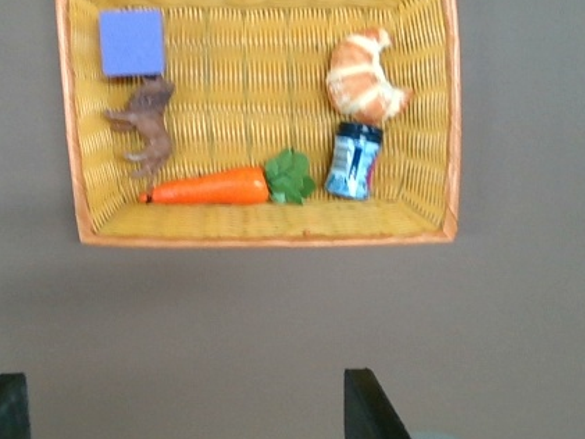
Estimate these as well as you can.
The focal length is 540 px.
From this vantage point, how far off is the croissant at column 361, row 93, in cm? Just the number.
55.0
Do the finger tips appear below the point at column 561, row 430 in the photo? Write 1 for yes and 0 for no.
0
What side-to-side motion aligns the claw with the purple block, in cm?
7.5 left
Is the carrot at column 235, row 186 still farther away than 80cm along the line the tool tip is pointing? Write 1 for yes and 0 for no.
0
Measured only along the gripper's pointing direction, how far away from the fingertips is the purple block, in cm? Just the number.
38.1
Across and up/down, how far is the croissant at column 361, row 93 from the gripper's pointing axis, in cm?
15.6 right; 10.5 up
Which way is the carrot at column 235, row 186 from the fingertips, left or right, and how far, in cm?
2.7 right
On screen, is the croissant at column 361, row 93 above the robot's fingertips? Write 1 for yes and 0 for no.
1
